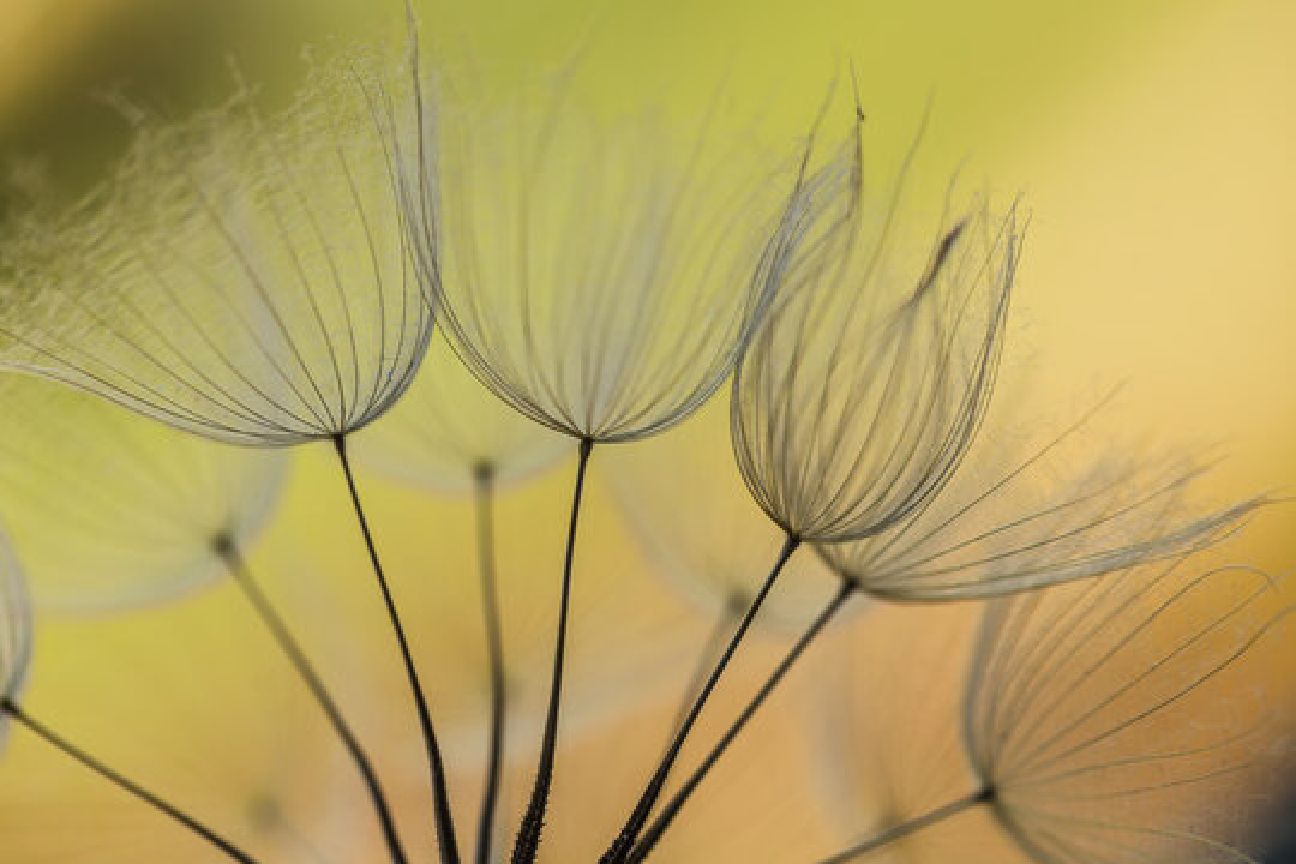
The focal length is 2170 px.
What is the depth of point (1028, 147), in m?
0.09
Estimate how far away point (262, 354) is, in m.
0.06
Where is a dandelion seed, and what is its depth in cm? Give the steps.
Pixel: (1038, 517)
Edge pixels: (826, 560), (1263, 498)
Size in pixels = sqrt((1263 - 826)^2 + (560 - 498)^2) = 441 px
True size: about 1.2 cm
Distance from the camera = focal length * true size / size in pixels = 2170 * 1.2 / 441 = 5.9 cm
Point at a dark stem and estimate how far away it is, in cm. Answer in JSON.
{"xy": [706, 658], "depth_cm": 7.4}
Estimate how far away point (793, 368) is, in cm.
5.8
